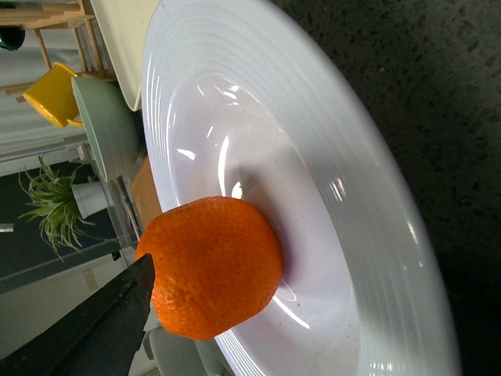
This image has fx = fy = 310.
(1) my fingertips and the plate at (253, 117): how far apart? Answer in cm.
Solution: That's about 6.9 centimeters.
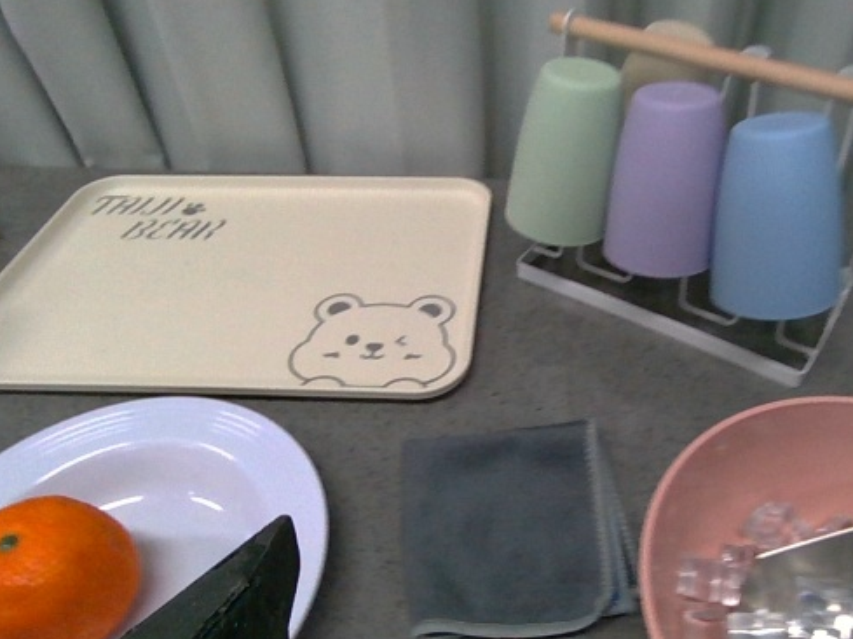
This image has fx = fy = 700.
(2) my fingertips and the plate at (192, 470): how far apart? Answer in cm.
Solution: That's about 37.2 centimeters.
